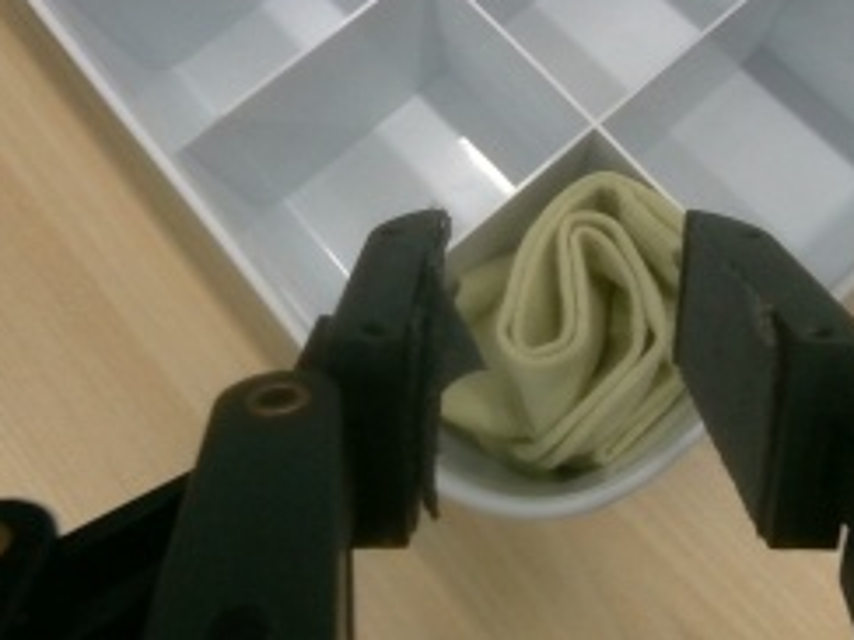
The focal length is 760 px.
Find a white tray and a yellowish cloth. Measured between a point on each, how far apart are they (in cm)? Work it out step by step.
White tray: pixel (404, 5), depth ≈ 20.1 cm
Yellowish cloth: pixel (568, 302), depth ≈ 15.9 cm
Gap in the image plane ≈ 8.4 cm
Depth gap = 20.1 − 15.9 = 4.2 cm
Total distance = √(gap in the image plane² + depth gap²) = √(8.4² + 4.2²) = 9.4 cm
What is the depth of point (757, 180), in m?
0.23
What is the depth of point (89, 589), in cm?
6.2
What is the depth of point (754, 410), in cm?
7.7
